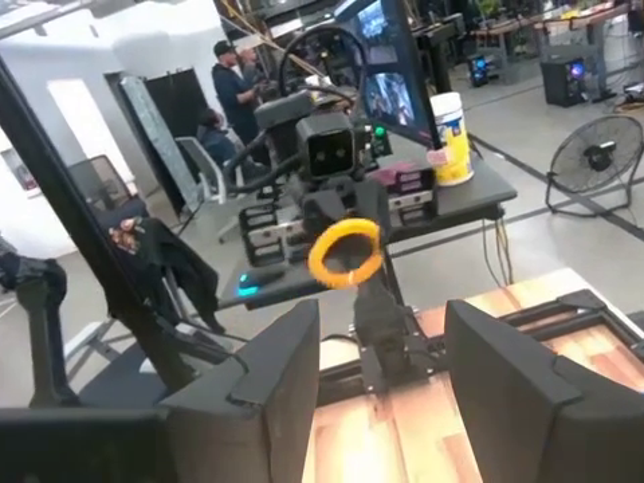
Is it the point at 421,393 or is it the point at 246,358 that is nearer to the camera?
the point at 246,358

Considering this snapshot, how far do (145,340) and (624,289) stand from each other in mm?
2201

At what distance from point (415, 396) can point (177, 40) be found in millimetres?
5380

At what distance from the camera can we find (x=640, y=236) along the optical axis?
7.686 ft

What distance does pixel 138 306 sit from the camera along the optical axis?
0.689m

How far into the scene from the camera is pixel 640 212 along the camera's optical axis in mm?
2546

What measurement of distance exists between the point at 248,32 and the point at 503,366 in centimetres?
542.2

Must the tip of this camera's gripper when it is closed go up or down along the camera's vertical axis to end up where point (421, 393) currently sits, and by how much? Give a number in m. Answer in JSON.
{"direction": "down", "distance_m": 0.240}

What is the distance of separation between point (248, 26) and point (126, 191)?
2270mm

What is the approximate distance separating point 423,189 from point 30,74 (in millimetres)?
5929

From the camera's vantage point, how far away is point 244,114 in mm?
4132

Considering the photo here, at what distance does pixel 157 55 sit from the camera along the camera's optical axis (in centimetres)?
512.1

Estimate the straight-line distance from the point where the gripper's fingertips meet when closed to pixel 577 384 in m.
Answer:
0.051

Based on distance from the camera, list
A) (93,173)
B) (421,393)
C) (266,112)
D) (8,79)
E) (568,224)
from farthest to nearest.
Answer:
(93,173) → (568,224) → (421,393) → (8,79) → (266,112)

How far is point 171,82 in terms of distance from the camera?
4969mm

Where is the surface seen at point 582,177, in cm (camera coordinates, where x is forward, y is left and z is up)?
(270.3, -168.4, 41.1)

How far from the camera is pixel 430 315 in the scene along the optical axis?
0.898 meters

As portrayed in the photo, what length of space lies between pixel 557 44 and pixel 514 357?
6446 mm

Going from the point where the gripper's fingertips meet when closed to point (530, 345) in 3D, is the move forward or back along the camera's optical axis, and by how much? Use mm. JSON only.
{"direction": "back", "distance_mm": 32}

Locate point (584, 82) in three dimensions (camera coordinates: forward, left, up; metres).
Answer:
(4.768, -2.988, 1.810)

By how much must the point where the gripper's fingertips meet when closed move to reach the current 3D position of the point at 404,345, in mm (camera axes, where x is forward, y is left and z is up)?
(639, -128, -161)

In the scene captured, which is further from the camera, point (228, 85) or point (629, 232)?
point (228, 85)

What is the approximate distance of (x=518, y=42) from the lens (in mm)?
6320

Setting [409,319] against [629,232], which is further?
[629,232]

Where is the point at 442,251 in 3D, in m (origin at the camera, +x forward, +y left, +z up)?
(2.892, -0.813, -0.068)

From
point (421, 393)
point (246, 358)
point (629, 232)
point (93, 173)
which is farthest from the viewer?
point (93, 173)

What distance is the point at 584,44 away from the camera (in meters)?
4.904
